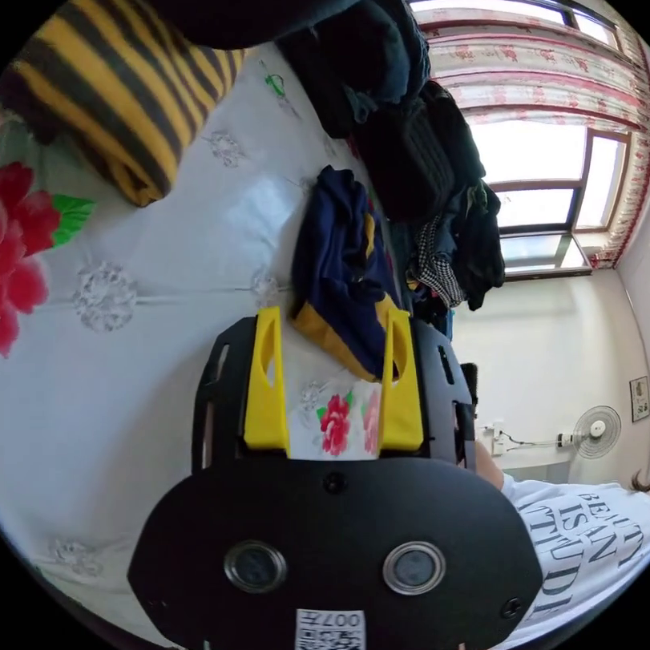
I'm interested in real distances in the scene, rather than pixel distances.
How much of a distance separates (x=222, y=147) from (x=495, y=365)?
2.61 m

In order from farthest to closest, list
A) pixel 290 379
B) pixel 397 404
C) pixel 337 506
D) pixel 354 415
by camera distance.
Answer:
pixel 354 415, pixel 290 379, pixel 397 404, pixel 337 506

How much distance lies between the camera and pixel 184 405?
0.349 feet

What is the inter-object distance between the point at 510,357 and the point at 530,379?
32.0 cm

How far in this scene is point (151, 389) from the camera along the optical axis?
0.09 metres

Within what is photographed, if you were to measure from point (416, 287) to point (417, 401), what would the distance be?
2.090ft

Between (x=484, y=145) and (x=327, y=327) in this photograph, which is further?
(x=484, y=145)

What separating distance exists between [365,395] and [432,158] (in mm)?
505

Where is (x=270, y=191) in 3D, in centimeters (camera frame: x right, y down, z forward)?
(-5.1, -11.8, 17.7)

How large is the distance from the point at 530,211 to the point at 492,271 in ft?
8.02

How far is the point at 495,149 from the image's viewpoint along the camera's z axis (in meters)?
1.29

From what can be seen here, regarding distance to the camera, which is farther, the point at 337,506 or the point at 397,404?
the point at 397,404

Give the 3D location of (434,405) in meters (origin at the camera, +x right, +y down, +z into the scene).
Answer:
(0.038, 0.029, 0.071)

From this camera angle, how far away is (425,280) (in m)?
0.56

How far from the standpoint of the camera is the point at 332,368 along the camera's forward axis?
0.26 metres

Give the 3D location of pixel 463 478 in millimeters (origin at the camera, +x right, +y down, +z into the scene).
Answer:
(36, 42, 45)

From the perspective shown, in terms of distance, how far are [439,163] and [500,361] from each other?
228.5 centimetres

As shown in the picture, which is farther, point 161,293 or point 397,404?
point 161,293

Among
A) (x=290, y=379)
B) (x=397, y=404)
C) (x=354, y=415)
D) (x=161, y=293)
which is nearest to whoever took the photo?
(x=397, y=404)

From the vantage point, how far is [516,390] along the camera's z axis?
5.471 ft

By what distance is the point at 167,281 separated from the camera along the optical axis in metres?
0.10

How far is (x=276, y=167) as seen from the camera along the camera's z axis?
18.1cm

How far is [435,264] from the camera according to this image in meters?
0.50
